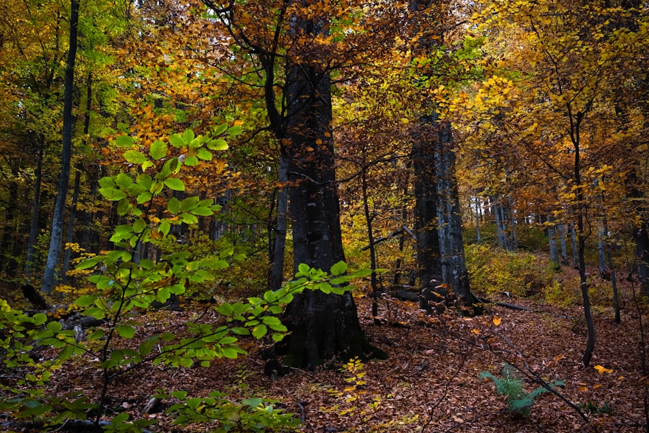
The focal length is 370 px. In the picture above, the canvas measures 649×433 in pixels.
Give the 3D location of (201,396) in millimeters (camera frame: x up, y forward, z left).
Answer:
(-2593, 5368, 1773)

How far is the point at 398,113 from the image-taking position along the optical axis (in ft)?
29.0

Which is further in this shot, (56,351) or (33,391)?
(56,351)

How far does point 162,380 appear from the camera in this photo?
6062mm

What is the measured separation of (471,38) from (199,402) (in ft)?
29.8

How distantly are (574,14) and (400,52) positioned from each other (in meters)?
4.20

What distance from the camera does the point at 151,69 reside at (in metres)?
5.92

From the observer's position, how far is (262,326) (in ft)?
5.41

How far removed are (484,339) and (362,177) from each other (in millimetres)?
4186

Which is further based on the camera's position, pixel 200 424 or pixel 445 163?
pixel 445 163

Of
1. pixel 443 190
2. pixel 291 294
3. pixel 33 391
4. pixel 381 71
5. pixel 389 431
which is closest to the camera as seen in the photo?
pixel 291 294

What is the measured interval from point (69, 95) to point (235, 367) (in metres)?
10.3

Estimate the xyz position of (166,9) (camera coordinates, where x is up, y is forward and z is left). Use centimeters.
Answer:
(301, 540, 231)

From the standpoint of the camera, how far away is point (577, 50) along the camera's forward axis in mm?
6464

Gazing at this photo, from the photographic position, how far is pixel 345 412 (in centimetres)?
425

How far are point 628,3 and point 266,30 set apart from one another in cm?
971

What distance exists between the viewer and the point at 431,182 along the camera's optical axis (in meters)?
9.70

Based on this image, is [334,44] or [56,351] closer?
[334,44]

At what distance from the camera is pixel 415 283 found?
1516 centimetres

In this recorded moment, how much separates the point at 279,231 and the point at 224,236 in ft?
9.17

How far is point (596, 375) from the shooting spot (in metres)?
5.97

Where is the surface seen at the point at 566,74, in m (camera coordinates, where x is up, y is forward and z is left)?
(2.56, 6.70, -4.35)

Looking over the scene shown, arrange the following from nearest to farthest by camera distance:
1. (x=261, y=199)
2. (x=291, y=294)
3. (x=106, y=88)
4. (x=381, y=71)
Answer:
(x=291, y=294) → (x=381, y=71) → (x=261, y=199) → (x=106, y=88)
